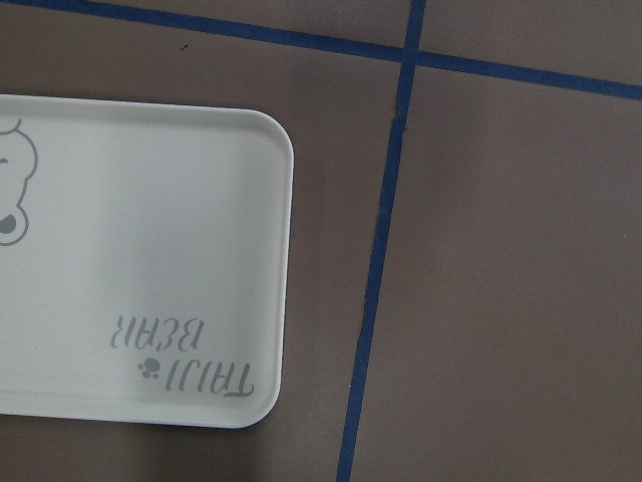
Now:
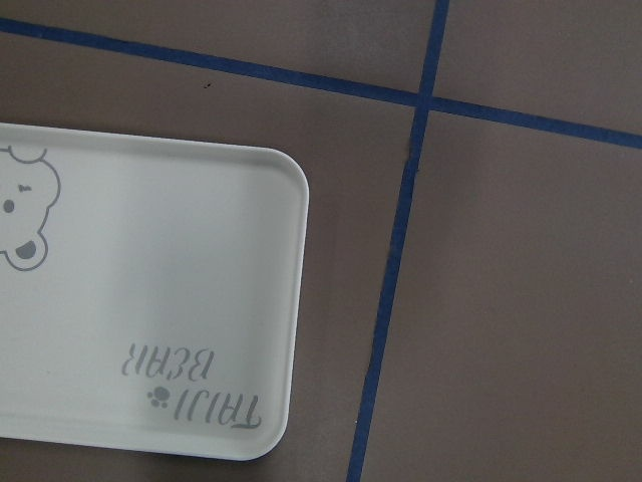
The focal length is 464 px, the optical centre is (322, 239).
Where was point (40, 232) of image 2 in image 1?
[19, 205]
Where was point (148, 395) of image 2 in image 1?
[139, 366]
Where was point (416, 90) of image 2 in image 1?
[402, 45]
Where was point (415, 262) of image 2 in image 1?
[405, 224]
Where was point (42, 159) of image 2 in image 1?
[17, 129]
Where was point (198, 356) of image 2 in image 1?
[187, 326]
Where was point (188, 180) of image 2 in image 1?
[168, 146]
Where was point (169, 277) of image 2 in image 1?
[153, 247]
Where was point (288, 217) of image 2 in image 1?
[273, 181]
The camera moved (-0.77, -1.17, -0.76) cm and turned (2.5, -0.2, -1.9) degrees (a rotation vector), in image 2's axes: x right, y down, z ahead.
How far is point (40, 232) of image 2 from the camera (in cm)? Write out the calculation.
Same point in image 1: (19, 205)
Lens distortion: small
Corrected for the turn = (19, 205) rotated by (-2.5, 0.2, 1.9) degrees = (23, 215)
Disparity in x = 23 - 40 = -17 px
Pixels from centre = 23 - 322 = -299 px
Depth = (focal length × move right - pixels from centre × move ahead) / disparity = (464 × (-0.77) - (-299) × (-0.76)) / (-17) = (-357.28 - 227.24) / (-17) = -584.52 / (-17) = 34.4 cm
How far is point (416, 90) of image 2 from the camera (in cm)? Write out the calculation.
Same point in image 1: (402, 45)
Lens distortion: small
Corrected for the turn = (402, 45) rotated by (-2.5, 0.2, 1.9) degrees = (408, 71)
Disparity in y = 71 - 90 = -19 px
Pixels from centre = 71 - 239 = -168 px
Depth = (focal length × move down - pixels from centre × move ahead) / disparity = (464 × (-1.17) - (-168) × (-0.76)) / (-19) = (-542.88 - 127.68) / (-19) = -670.56 / (-19) = 35.3 cm
